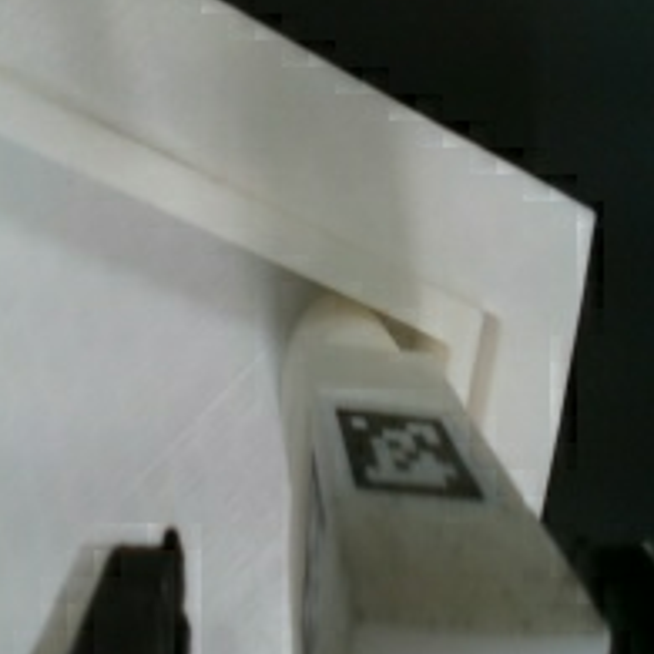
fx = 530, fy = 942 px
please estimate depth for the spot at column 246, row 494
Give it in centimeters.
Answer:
15.1cm
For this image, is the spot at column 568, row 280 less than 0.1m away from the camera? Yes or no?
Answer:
No
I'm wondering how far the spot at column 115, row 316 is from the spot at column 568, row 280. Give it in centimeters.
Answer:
11.5cm
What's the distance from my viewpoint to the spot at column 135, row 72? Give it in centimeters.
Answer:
11.0cm
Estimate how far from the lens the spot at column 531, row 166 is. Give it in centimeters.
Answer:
15.2cm
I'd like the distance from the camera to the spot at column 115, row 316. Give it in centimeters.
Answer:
14.0cm
